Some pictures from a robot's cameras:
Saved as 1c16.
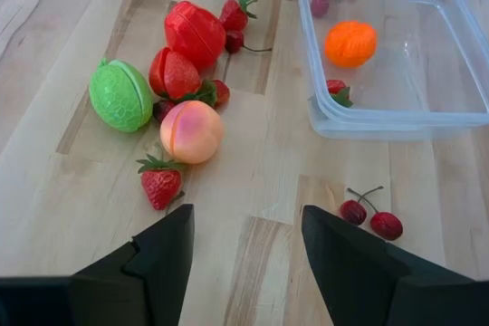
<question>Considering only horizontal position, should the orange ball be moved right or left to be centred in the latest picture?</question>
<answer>Left</answer>
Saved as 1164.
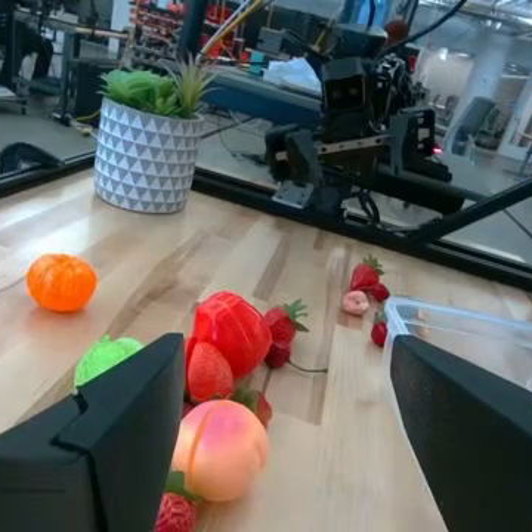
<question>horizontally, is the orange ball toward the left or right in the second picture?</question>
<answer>Left</answer>
